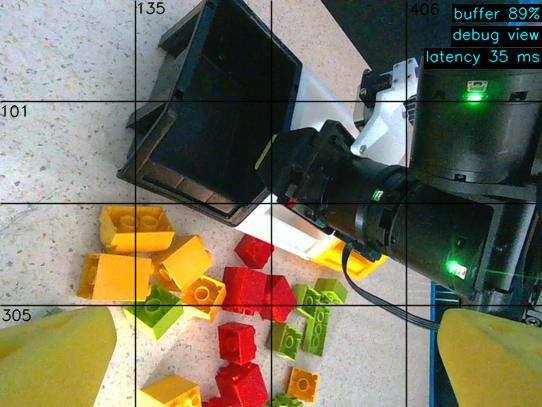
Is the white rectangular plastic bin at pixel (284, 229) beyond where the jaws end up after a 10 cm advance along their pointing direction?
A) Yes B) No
A) Yes

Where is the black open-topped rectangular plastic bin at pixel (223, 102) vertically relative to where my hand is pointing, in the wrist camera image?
up by 0.7 cm

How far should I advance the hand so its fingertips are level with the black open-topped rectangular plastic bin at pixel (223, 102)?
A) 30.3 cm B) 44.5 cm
A) 30.3 cm

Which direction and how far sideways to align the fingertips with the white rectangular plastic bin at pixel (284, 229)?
right by 0.8 cm

